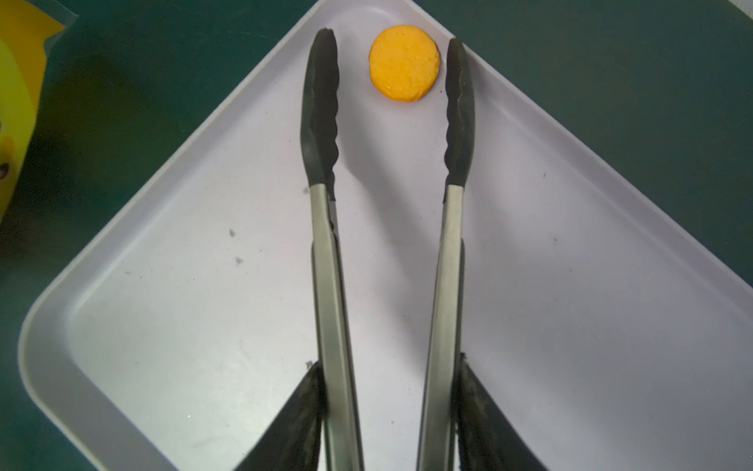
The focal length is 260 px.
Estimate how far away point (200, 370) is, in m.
0.140
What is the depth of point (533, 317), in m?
0.149
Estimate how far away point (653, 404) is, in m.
0.146
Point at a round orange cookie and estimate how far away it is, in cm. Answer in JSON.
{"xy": [404, 56], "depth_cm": 15.7}
